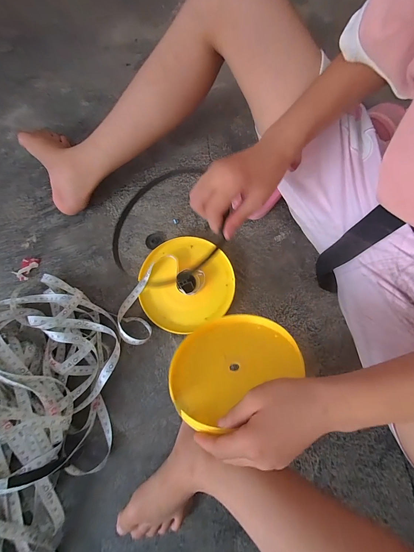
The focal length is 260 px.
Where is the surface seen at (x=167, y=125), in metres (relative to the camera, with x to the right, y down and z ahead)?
(-0.060, -0.231, 0.376)

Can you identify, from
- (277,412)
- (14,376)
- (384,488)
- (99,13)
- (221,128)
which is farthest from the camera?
(99,13)

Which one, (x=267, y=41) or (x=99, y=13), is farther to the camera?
(x=99, y=13)

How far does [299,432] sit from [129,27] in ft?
2.516

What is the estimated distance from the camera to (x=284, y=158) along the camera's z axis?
23.7cm

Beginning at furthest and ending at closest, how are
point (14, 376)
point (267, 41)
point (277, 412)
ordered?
1. point (14, 376)
2. point (267, 41)
3. point (277, 412)

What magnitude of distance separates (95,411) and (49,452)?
62 mm

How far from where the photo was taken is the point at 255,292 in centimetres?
40.9

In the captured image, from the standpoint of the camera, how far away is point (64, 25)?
55.3 centimetres

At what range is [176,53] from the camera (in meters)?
0.309

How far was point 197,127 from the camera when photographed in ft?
1.545

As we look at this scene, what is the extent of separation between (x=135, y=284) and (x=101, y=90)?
412 mm

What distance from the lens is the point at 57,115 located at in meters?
0.481

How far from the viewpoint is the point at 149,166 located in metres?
0.460

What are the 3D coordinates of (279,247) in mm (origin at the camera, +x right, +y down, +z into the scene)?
(121, -49, 421)

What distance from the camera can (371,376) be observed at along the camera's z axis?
0.203 m

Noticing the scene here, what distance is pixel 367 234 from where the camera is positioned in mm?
279

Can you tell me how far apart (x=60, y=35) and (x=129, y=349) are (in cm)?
69.8

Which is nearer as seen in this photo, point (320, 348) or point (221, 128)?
point (320, 348)

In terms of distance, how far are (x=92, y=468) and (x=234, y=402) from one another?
9.20 inches

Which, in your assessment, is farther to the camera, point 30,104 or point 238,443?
point 30,104

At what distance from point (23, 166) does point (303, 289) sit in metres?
0.545

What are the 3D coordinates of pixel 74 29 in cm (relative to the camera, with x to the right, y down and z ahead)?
(-30.2, -56.2, 55.3)
